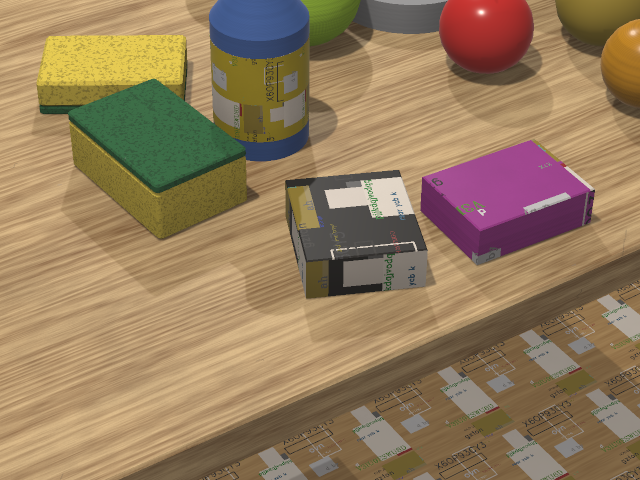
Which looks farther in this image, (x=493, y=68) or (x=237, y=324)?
(x=493, y=68)

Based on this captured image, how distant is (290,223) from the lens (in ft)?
3.06

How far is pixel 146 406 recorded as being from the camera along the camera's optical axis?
823 mm

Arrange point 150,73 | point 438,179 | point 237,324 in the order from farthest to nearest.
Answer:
1. point 150,73
2. point 438,179
3. point 237,324

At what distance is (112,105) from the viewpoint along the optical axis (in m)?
0.98

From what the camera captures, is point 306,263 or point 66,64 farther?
point 66,64

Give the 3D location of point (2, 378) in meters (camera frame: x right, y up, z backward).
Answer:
(-0.172, -0.075, -0.839)

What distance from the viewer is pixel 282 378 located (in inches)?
33.10

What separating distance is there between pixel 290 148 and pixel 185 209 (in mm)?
102

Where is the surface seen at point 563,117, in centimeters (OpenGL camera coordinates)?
(16.4, 8.3, -104.4)

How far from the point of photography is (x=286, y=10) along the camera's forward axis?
0.95 metres

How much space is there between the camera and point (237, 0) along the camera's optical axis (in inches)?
37.35

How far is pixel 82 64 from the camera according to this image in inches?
41.15

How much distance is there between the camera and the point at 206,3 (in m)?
1.16

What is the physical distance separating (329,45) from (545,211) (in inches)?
10.32

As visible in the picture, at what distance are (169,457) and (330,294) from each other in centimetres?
15.1

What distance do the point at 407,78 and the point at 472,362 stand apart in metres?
1.21
